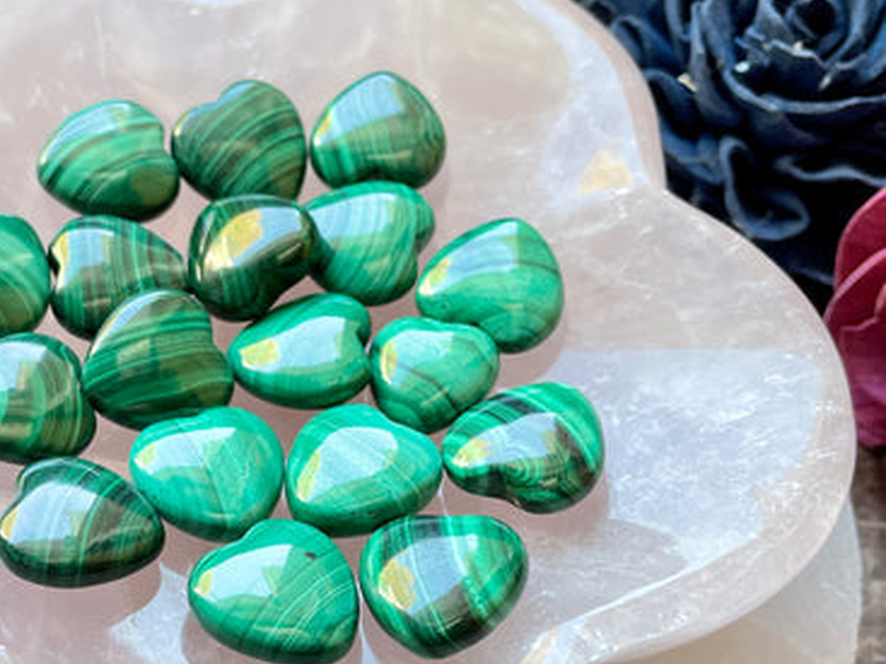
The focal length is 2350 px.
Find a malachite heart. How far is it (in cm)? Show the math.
Position in the image: (278, 595)
Endpoints: (189, 575), (358, 614)
Size in pixels = sqrt((358 - 189)^2 + (614 - 575)^2) = 173 px
True size ≈ 1.7 cm
Depth = focal length * true size / size in pixels = 2350 * 1.7 / 173 = 23.1 cm
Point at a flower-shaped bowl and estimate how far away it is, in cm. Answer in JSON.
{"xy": [124, 662], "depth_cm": 23.7}
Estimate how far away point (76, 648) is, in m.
0.238
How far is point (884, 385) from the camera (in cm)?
27.5
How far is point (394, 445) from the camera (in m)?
0.241
